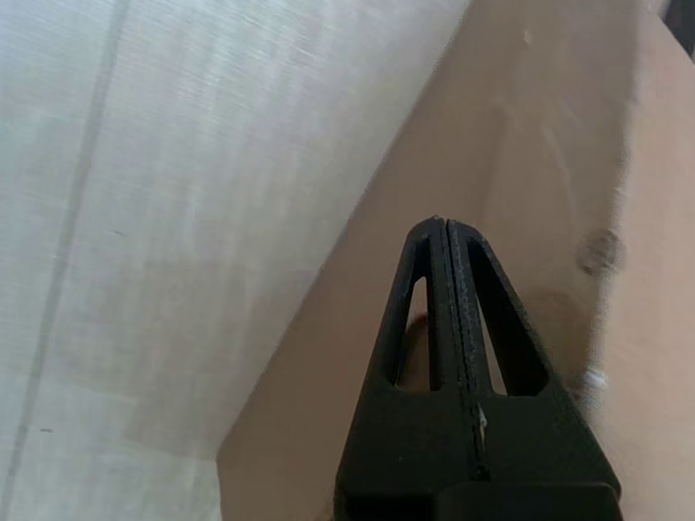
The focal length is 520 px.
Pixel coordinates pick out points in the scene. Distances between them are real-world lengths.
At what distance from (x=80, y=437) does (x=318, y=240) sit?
162 mm

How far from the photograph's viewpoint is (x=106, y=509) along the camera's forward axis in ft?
1.011

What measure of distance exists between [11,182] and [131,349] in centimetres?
9.5

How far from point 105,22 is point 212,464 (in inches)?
9.36

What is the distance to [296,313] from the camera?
0.287 metres

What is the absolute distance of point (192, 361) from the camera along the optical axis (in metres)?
0.287

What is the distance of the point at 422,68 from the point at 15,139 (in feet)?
0.593

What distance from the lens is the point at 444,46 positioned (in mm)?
253

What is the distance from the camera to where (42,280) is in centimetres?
25.1

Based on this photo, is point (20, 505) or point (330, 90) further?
point (20, 505)

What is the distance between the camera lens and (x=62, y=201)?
240 mm

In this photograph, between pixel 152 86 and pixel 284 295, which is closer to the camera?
pixel 152 86

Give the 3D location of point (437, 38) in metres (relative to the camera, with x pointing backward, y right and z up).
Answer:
(-0.250, 0.044, 0.109)

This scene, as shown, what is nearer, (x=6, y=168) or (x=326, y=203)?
(x=6, y=168)

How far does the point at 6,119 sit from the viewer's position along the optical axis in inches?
8.75

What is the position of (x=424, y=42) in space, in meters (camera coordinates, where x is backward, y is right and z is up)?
(-0.250, 0.038, 0.107)

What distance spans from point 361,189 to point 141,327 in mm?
131

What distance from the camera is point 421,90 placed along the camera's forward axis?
0.847 feet

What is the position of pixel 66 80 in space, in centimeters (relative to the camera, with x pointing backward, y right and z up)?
(-22.2, -11.3, 7.3)

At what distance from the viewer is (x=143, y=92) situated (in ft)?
0.756

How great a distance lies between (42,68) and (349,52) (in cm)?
12.6
